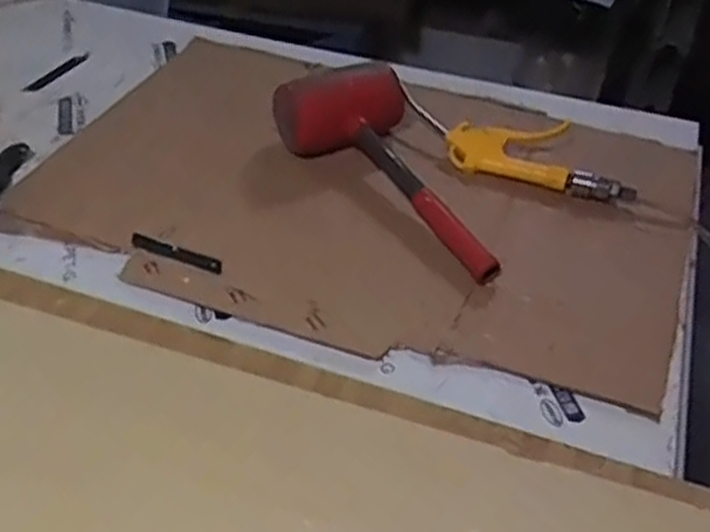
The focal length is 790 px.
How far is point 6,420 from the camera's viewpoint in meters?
0.578

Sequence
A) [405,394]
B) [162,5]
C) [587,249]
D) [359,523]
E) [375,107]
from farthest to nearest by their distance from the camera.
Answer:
[162,5], [375,107], [587,249], [405,394], [359,523]

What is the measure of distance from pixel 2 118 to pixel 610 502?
0.771 m

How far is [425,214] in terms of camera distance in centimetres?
77.4

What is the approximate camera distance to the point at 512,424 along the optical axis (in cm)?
60.3

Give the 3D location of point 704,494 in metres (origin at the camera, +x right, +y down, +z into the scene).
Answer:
(0.243, 0.159, 0.550)

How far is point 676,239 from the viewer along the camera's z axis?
2.623ft

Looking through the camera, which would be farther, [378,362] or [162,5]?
[162,5]

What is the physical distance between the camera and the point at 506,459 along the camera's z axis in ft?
1.839

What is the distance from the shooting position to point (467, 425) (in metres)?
0.603

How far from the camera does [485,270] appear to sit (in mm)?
719

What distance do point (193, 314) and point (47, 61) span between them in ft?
1.714

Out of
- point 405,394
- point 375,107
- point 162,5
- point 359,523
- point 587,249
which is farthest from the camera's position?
point 162,5

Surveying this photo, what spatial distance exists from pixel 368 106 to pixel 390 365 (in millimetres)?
383

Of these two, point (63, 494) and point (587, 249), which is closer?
point (63, 494)

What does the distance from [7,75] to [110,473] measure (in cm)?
64.2

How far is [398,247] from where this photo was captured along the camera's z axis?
2.431ft

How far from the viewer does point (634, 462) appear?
0.589 meters

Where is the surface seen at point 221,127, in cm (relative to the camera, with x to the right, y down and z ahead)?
(-15.3, -15.8, 91.0)

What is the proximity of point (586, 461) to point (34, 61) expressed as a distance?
832 millimetres

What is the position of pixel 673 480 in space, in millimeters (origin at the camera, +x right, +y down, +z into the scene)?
(225, 151, 559)

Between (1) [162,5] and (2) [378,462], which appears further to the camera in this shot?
(1) [162,5]

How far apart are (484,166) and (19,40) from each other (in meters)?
0.648
